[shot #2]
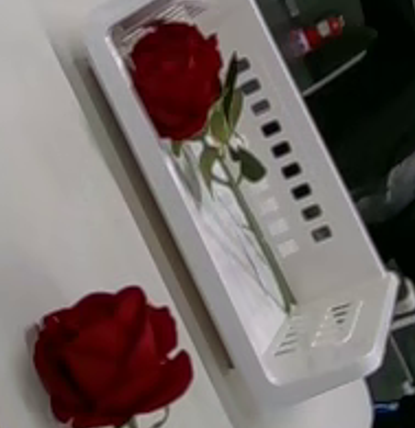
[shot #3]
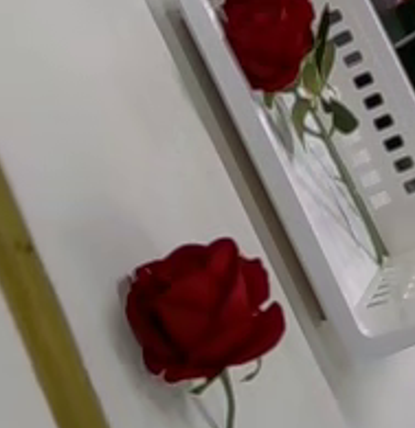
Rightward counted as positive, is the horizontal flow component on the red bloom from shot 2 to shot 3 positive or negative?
positive
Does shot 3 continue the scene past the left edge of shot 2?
yes
